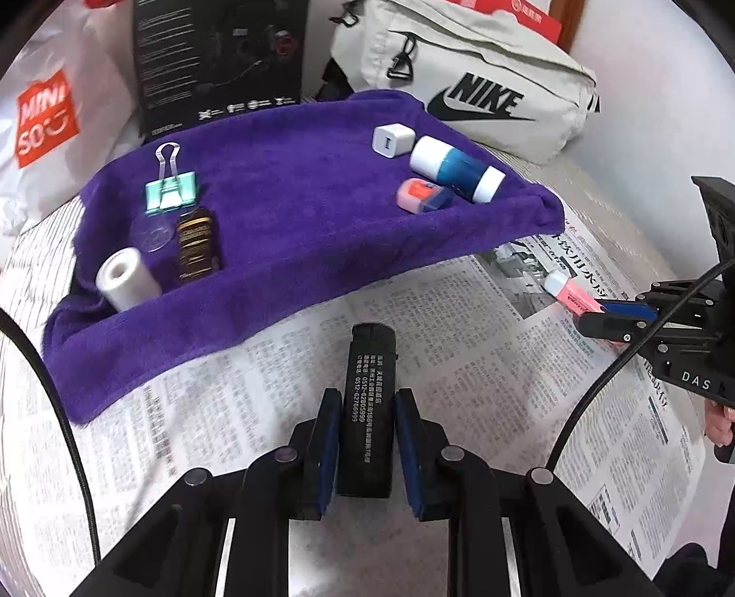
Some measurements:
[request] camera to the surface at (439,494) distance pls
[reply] It's roughly 6.3 centimeters from the lens.
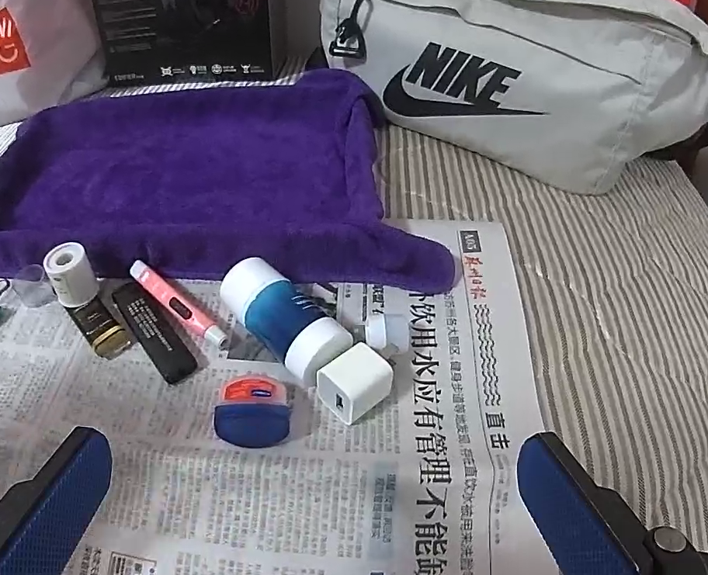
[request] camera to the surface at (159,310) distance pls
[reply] It's roughly 27.1 centimeters from the lens.
